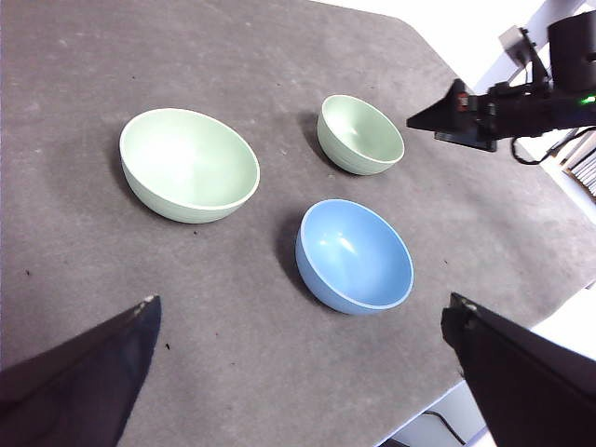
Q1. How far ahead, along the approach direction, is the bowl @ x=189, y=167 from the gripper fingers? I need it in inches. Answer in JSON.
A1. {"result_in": 13.8}

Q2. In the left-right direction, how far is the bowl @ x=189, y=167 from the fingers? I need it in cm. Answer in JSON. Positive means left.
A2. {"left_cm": 12.9}

